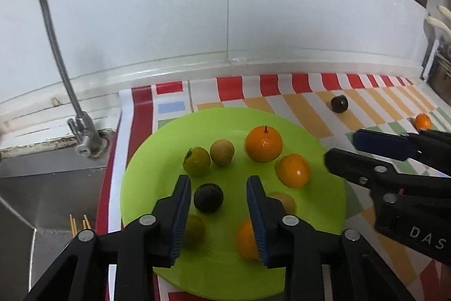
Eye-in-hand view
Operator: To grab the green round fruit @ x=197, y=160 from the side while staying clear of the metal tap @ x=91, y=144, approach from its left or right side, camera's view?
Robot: Right.
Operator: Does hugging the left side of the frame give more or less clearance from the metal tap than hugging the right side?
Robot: Less.
